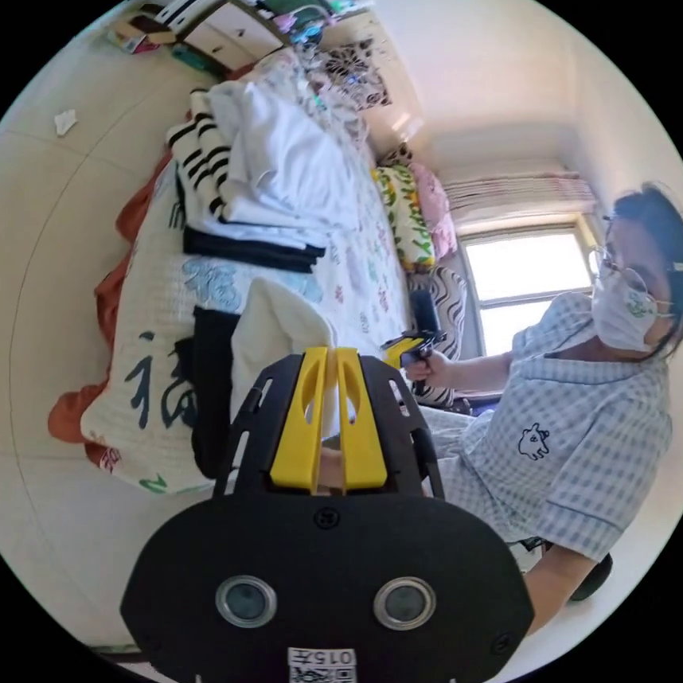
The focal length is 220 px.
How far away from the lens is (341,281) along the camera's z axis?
1.990 ft

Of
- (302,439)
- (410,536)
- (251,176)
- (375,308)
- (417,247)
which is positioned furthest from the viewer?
(417,247)

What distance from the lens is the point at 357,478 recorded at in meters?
0.060

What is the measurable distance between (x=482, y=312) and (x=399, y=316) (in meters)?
1.252

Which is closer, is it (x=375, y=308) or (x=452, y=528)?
(x=452, y=528)

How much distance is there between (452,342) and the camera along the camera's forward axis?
4.565ft

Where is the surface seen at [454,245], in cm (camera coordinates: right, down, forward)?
(101.2, -84.8, 173.6)

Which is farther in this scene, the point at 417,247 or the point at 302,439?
the point at 417,247

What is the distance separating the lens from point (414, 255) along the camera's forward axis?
4.767ft

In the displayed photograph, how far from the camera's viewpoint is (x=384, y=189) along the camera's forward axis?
1341 millimetres

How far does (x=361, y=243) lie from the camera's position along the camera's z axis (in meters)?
0.795

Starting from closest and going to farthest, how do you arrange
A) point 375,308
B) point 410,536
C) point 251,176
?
point 410,536 → point 251,176 → point 375,308

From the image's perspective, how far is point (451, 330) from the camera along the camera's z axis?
139.7 cm

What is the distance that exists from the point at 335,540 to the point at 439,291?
5.319 ft

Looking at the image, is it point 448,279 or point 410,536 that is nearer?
point 410,536

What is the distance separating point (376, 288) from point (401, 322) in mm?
396

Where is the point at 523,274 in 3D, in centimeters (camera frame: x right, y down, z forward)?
(178.0, -65.4, 170.1)

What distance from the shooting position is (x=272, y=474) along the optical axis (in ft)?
0.196

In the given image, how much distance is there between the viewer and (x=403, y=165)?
154.7 centimetres

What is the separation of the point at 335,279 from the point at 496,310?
1926 mm

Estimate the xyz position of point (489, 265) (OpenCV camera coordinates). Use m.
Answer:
(1.473, -0.753, 1.871)

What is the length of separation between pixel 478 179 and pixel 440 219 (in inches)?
37.15

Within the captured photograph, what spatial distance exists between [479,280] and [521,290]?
1.440 ft
